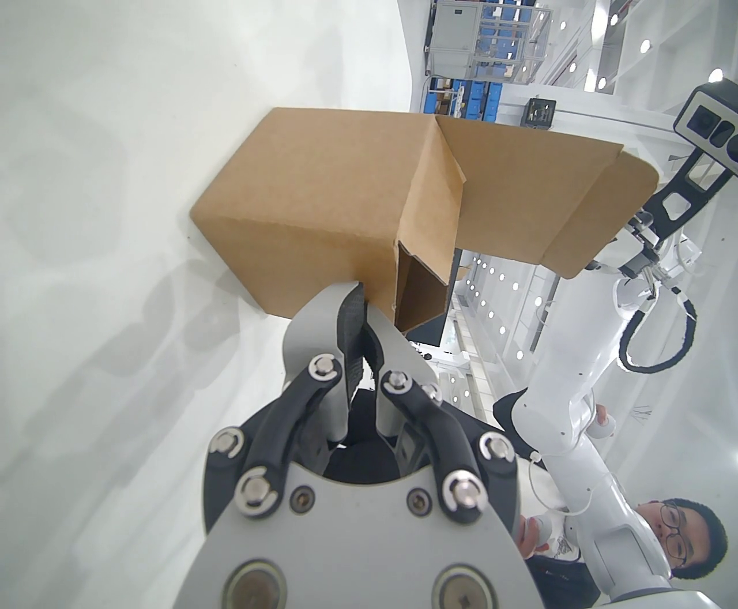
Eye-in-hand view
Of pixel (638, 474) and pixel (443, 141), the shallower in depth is pixel (443, 141).
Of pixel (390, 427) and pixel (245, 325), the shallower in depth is pixel (390, 427).
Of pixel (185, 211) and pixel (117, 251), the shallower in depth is pixel (117, 251).
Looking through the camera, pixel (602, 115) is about 5353 millimetres away.
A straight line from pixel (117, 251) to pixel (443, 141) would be 152 millimetres long.
